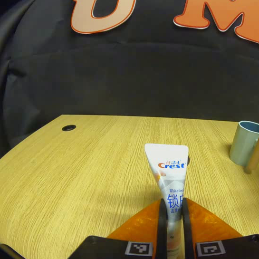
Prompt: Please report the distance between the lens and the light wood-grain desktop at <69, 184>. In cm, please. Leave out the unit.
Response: 29.4

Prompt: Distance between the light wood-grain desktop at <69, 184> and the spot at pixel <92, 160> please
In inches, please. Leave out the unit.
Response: 3.8

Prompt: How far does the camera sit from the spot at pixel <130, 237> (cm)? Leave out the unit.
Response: 7.7

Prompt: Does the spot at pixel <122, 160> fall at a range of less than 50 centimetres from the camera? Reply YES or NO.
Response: YES

